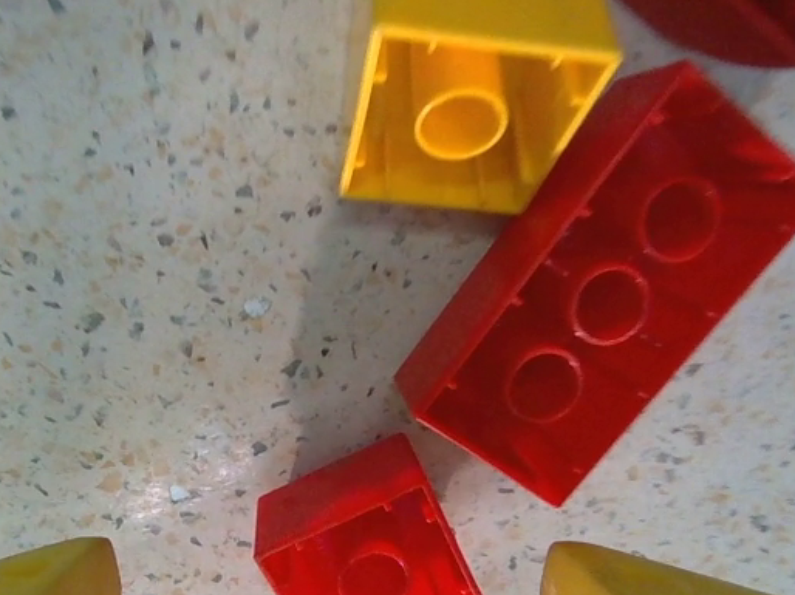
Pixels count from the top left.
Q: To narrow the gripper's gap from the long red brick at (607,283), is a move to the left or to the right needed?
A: right
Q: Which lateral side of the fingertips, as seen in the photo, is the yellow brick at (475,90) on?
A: right
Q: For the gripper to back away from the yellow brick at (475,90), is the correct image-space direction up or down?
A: down
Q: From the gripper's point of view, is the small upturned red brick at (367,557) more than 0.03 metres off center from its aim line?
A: No.
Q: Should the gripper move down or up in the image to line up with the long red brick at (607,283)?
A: up
